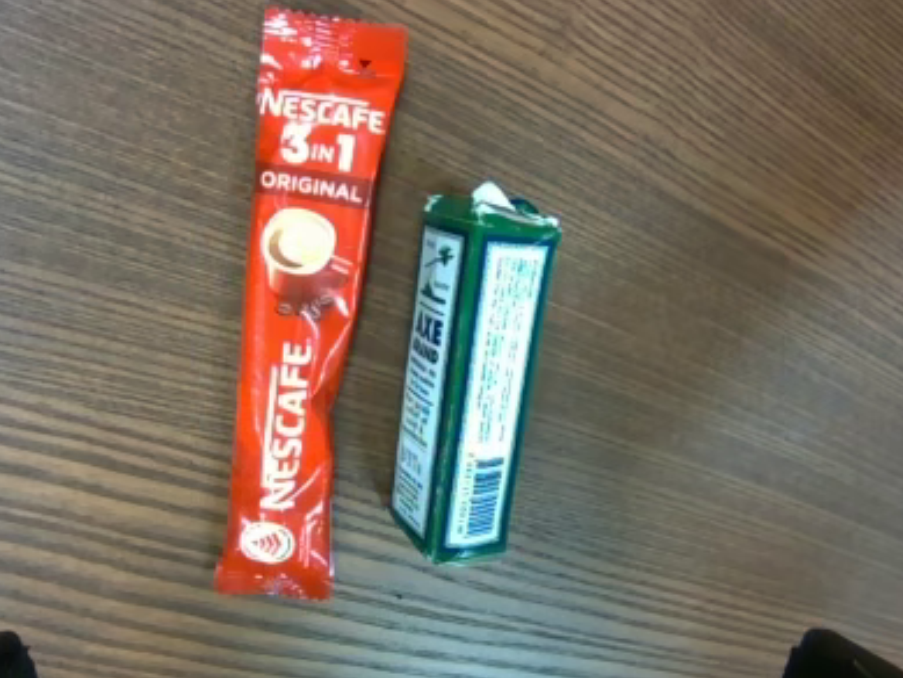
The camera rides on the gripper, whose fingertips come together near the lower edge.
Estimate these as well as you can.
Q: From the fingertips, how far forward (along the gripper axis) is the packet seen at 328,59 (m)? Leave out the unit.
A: 0.128
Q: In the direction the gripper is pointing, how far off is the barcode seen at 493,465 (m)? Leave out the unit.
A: 0.107
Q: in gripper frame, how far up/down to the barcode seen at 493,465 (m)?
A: 0.033 down
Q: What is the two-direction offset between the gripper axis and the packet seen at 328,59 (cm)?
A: 2.1 left, 6.8 up
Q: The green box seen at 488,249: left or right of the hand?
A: right
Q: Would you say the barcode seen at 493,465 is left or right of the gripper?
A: right
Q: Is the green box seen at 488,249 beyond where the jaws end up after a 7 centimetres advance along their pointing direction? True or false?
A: True
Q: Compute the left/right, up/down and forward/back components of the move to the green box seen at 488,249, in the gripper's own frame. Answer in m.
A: 0.018 right, 0.026 up, 0.110 forward
